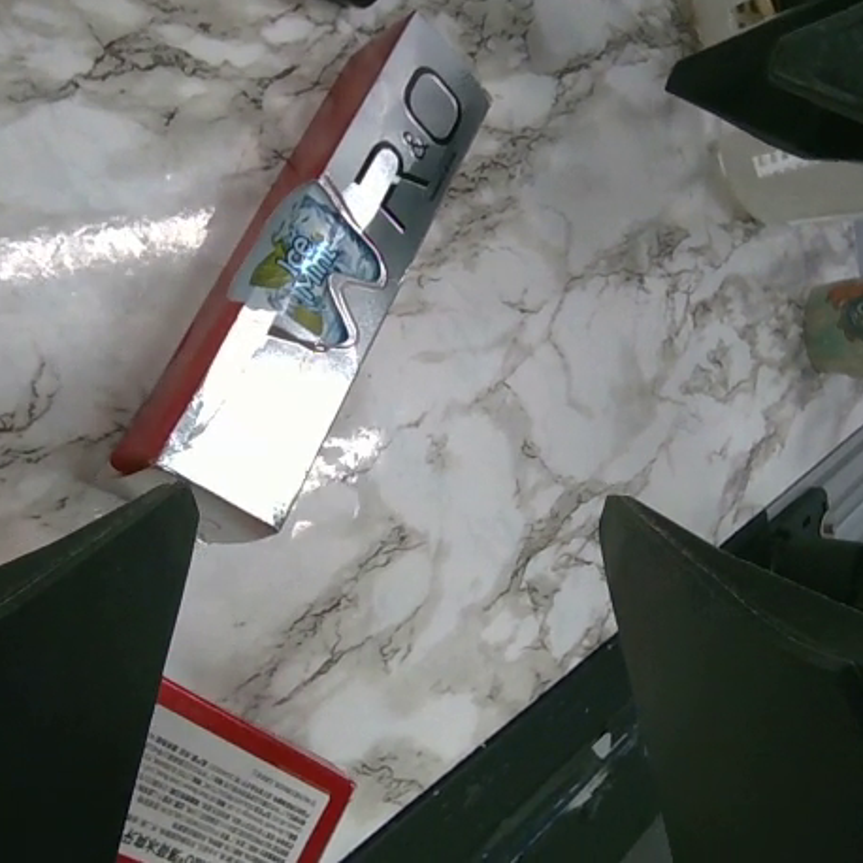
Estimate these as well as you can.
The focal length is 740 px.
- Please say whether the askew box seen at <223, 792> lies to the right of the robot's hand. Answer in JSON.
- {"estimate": false}
